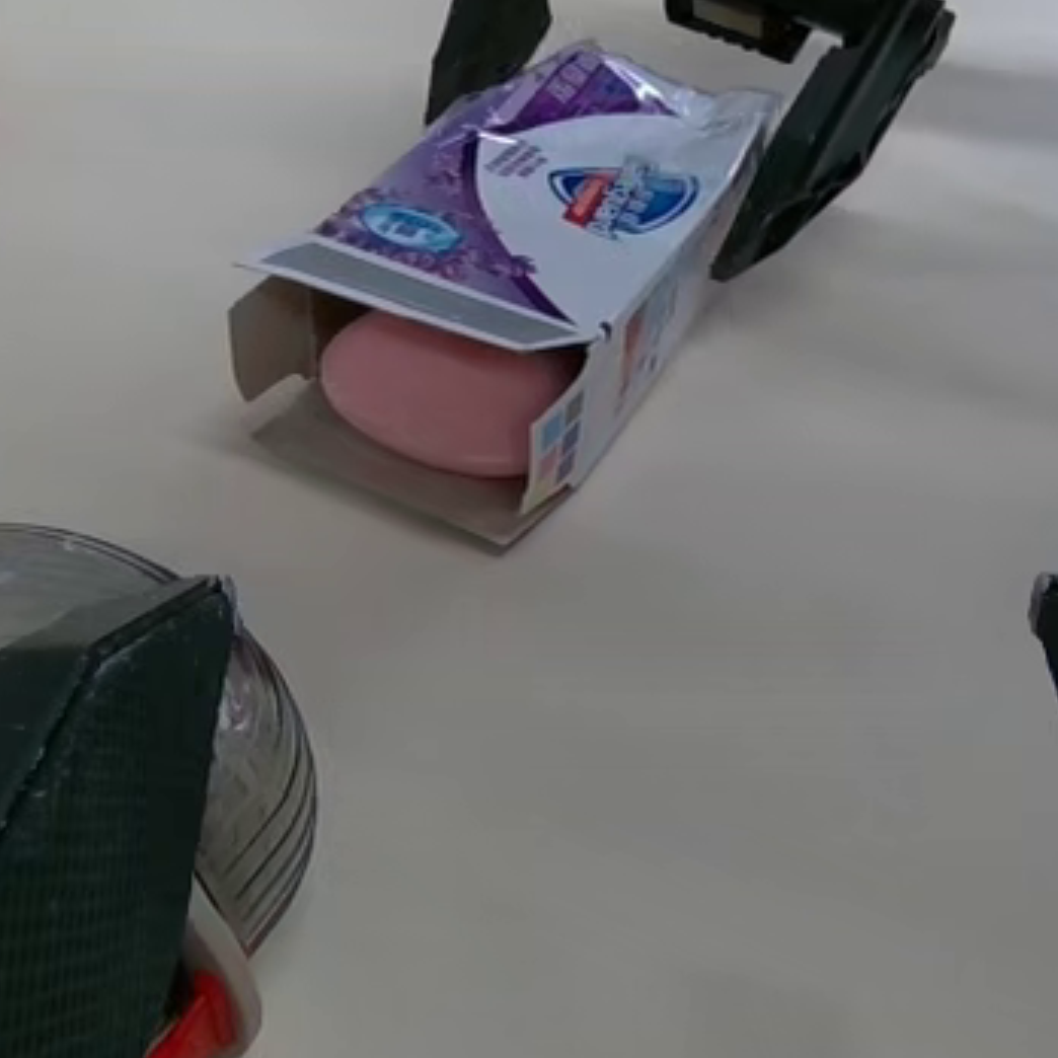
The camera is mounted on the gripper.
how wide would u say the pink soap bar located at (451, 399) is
2.2 cm
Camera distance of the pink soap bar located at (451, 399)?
19.9 cm
